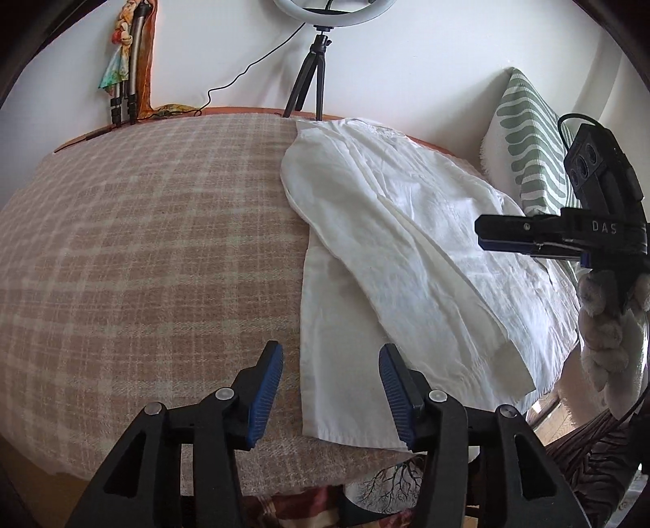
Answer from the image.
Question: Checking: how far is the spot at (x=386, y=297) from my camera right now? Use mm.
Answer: Its depth is about 201 millimetres.

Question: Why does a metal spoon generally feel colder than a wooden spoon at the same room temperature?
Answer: Metal conducts heat away from the skin more quickly than wood does.

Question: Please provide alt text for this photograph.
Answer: A wide-angle view shows black gripper jaws in front of a bed, with a gloved hand holding another device at the right.

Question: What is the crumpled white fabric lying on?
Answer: A plaid bed covering

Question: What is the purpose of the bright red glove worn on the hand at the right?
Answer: The glove at the right is white rather than bright red, and the photo does not state its purpose.

